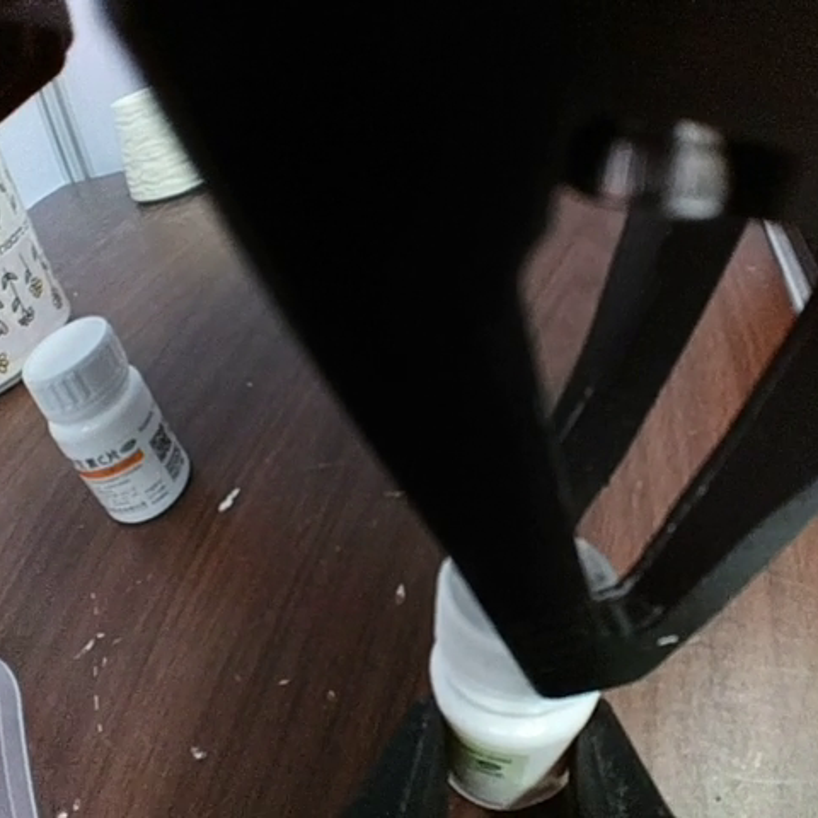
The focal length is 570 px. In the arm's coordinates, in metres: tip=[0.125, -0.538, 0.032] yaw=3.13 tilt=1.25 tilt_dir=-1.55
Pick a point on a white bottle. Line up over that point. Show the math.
White bottle: at (512, 733)
Where the gripper would land: (497, 723)
Offset right in the picture ≈ 0.003 m
Offset up in the picture ≈ -0.008 m
Picture right, in the arm's axes = (cos(yaw), sin(yaw)) = (cos(3.13), sin(3.13)) = (-1.000, 0.012)
Picture up, in the arm's axes = (-sin(yaw), cos(yaw)) = (-0.012, -1.000)
Move = offset right * picture right + offset up * picture up = 0.003 * (-1.000, 0.012) + (-0.008) * (-0.012, -1.000) = (-0.003, 0.008) m
Target = tip + move = (0.125, -0.538) + (-0.003, 0.008) = (0.122, -0.530) m
Length of the move = sqrt((-0.003)^2 + 0.008^2) = 0.009 m
Lined up to begin with (within 0.02 m)? 0.009 < 0.02, so yes
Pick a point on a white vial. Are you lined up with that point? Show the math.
White vial: at (106, 421)
Where the gripper would land: (497, 723)
Offset right in the picture ≈ -0.105 m
Offset up in the picture ≈ 0.064 m
Picture right, in the arm's axes = (cos(yaw), sin(yaw)) = (cos(3.13), sin(3.13)) = (-1.000, 0.012)
Picture up, in the arm's axes = (-sin(yaw), cos(yaw)) = (-0.012, -1.000)
Move = offset right * picture right + offset up * picture up = -0.105 * (-1.000, 0.012) + 0.064 * (-0.012, -1.000) = (0.104, -0.065) m
Target = tip + move = (0.125, -0.538) + (0.104, -0.065) = (0.229, -0.603) m
Length of the move = sqrt(0.104^2 + (-0.065)^2) = 0.123 m
Lined up (within 0.02 m)? 0.123 >= 0.02, so no
